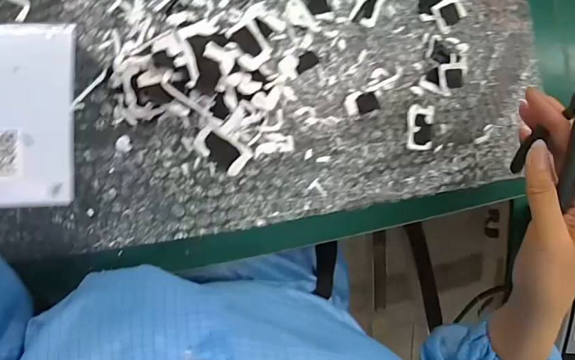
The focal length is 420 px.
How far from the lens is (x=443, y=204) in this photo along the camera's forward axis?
33.6 centimetres

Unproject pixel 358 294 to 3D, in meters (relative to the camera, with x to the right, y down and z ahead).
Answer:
(0.182, 0.274, 1.018)

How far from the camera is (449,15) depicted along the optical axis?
12.29 inches

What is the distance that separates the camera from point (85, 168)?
0.890 feet

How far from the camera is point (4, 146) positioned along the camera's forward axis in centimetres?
13.1

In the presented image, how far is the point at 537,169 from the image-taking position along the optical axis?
0.758ft

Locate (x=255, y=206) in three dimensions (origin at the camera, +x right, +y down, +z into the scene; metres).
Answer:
(-0.023, 0.019, 0.304)

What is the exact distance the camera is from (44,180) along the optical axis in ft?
0.454

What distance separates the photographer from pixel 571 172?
0.722 ft

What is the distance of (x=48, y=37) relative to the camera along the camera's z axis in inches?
5.70

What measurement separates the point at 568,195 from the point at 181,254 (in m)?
0.273

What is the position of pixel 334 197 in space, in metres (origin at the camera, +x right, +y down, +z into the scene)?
(0.035, 0.012, 0.314)

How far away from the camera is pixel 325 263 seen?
0.406m
